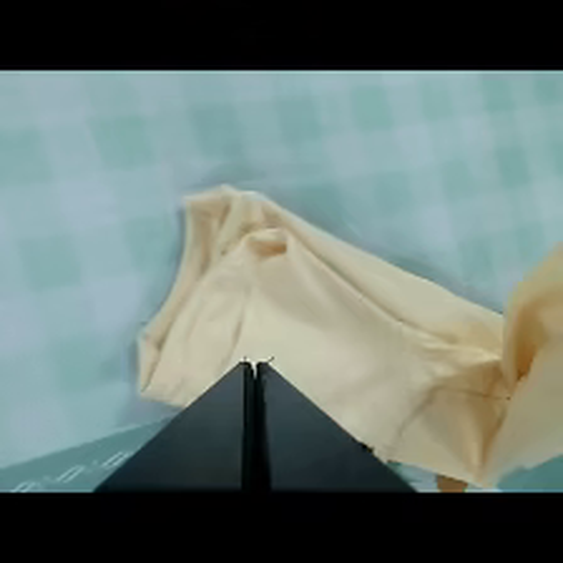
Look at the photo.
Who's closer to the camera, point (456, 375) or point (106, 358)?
Point (106, 358).
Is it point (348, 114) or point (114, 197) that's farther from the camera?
Point (348, 114).
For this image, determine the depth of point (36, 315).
0.433 m.
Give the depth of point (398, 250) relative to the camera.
0.555 m.
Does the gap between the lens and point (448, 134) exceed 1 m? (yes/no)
No.
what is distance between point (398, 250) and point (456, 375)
0.125 m.
